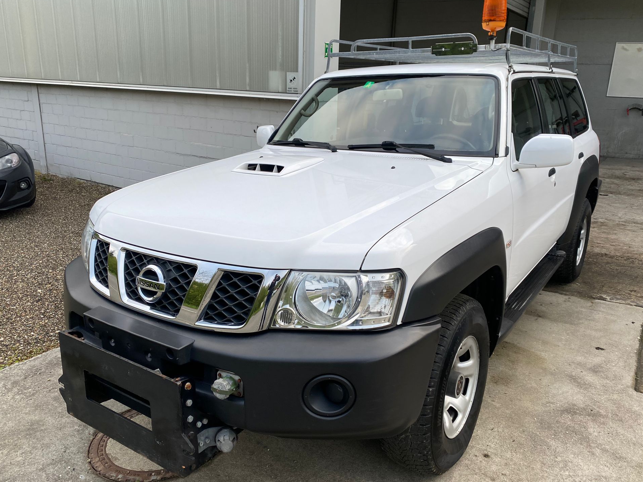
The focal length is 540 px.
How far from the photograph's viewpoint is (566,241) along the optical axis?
439 cm

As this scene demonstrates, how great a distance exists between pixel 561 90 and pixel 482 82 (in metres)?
1.59

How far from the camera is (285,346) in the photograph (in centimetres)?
182

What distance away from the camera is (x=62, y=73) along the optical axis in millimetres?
9069

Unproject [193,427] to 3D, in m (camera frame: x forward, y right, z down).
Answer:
(1.90, -0.45, 0.66)

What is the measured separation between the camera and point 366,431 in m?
1.87

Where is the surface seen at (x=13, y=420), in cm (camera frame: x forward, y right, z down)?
(285, -162, 94)

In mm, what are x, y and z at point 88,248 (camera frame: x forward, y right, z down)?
(2461, -1059, 36)

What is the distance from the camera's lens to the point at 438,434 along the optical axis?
7.25ft

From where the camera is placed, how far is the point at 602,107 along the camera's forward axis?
1340 centimetres

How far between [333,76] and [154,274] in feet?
7.48

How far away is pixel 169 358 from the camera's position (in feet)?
6.22

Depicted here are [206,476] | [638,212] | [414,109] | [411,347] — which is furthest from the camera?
[638,212]

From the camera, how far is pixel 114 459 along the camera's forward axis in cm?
258

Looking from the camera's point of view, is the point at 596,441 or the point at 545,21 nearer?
the point at 596,441

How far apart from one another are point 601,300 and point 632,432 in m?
2.01

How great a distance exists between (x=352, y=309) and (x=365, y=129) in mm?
1750

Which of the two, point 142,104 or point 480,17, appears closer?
point 142,104

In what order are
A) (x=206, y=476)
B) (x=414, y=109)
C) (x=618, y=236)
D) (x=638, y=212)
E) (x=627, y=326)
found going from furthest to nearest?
(x=638, y=212) → (x=618, y=236) → (x=627, y=326) → (x=414, y=109) → (x=206, y=476)

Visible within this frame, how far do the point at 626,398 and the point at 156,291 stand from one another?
8.76 feet

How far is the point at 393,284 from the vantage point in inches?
74.1

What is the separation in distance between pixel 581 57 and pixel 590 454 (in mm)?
13282

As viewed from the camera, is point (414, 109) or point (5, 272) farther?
point (5, 272)
